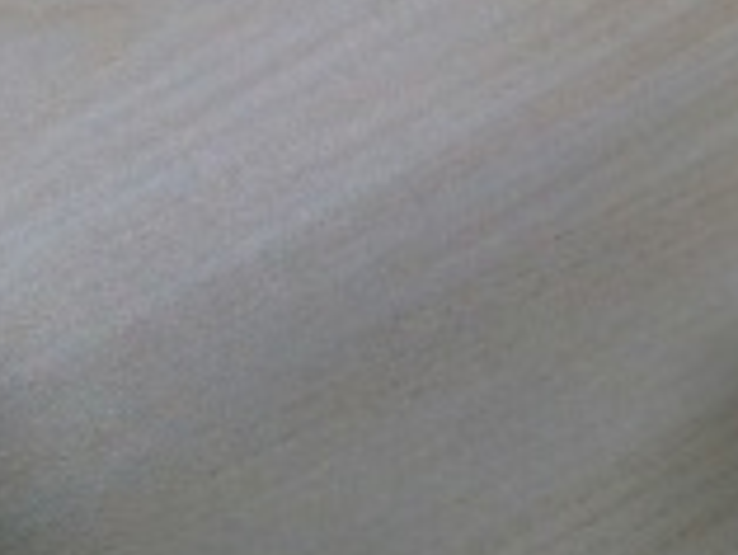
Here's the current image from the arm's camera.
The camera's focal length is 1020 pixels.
- Camera-to-point at column 82, row 11 range?
(a) 4.7 inches (b) 1.0 inches (c) 2.2 inches (d) 10.0 inches
- (a) 4.7 inches
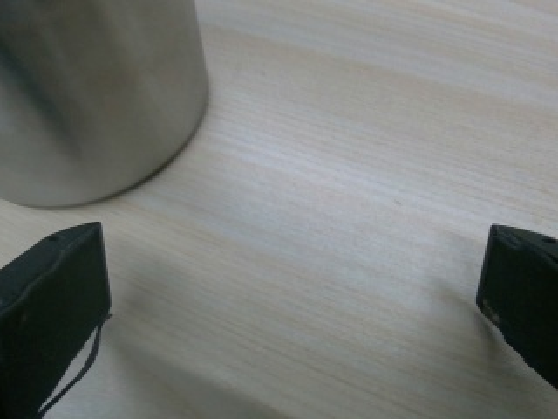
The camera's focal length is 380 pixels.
- Camera-to-point at column 492, row 39 range?
(a) 9.1 inches (b) 5.8 inches
- (b) 5.8 inches
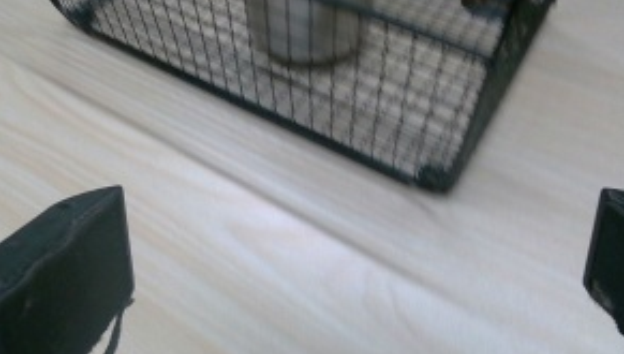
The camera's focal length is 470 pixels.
- Camera-to-point at column 284, row 181 range?
(a) 6.7 inches (b) 10.6 inches (c) 4.2 inches
- (b) 10.6 inches
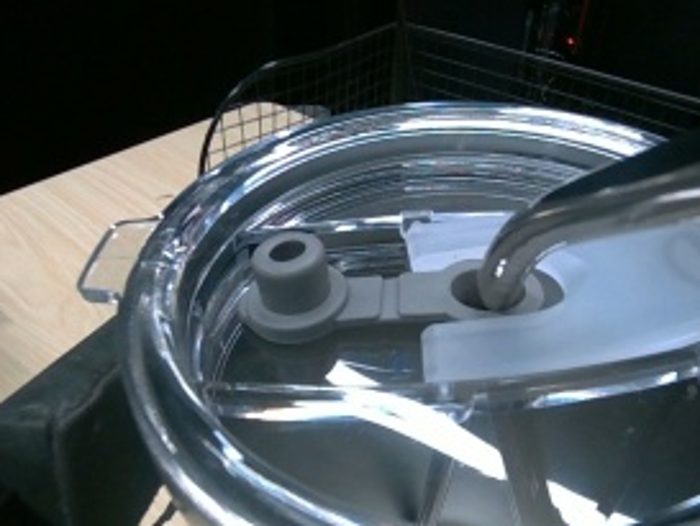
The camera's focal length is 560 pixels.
- Camera-to-point at column 247, row 37 range?
(a) 188.0 inches (b) 86.0 inches (c) 127.2 inches (d) 58.2 inches
- (d) 58.2 inches
